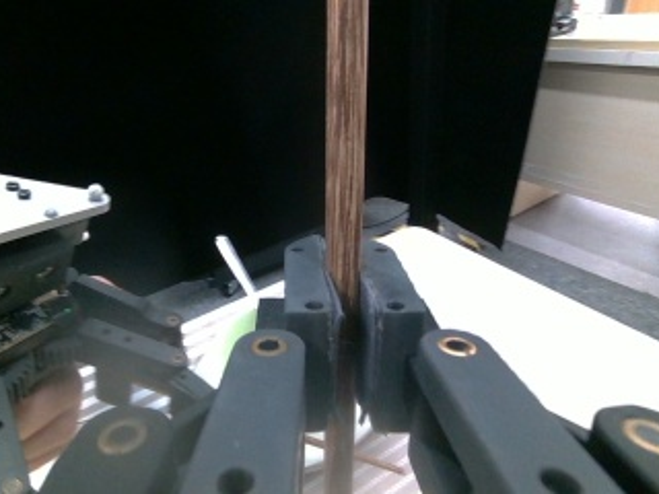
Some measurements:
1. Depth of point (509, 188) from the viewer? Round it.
Roughly 5 ft.
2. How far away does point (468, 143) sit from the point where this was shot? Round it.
Roughly 5 ft.
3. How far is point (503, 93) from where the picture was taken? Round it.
Roughly 4 ft.
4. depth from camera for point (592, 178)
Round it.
Roughly 5 ft.
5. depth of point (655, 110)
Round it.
Roughly 4 ft.
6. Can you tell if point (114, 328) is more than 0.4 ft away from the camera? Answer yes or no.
Yes.
